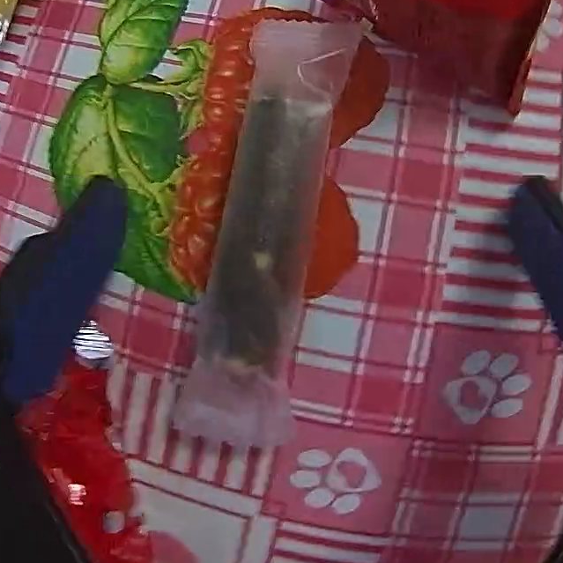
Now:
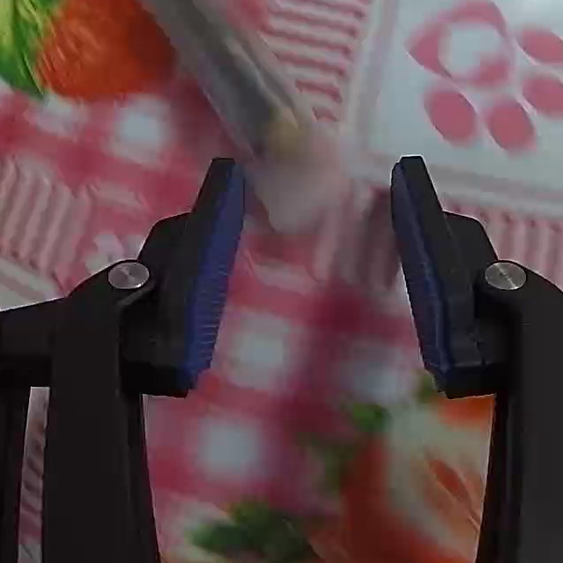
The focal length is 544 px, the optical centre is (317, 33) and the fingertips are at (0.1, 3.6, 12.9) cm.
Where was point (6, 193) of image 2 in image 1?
[167, 410]
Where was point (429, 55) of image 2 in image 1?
out of view
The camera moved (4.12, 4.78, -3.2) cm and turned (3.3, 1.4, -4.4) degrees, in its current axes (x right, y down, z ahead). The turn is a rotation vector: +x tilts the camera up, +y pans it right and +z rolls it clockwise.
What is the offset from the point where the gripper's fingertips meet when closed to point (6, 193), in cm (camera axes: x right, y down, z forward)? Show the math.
Match in image 1: (167, 410)
Lens distortion: too large to triangulate
Depth ≈ 12.7 cm
Right of the camera ≈ -8.5 cm
Down from the camera ≈ 4.4 cm
From the fingertips = (right, down, depth) − fingertips = (-8.5, 4.4, 12.7) − (0.1, 3.6, 12.9) = (-8.6, 0.8, -0.2) cm
Between the fingers? no
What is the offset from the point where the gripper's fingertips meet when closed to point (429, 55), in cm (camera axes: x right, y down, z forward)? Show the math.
Match in image 1: out of view, so can't triangulate
Depth ≈ 14.5 cm
Right of the camera = (x − centre x) × depth / focal length = (429 − 317) × 14.5 / 544 = 3.0 cm
Down from the camera = (y − centre y) × depth / focal length = (55 − 33) × 14.5 / 544 = 0.6 cm
From the fingertips = (right, down, depth) − fingertips = (3.0, 0.6, 14.5) − (0.1, 3.6, 12.9) = (2.9, -3.0, 1.6) cm
Between the fingers? no
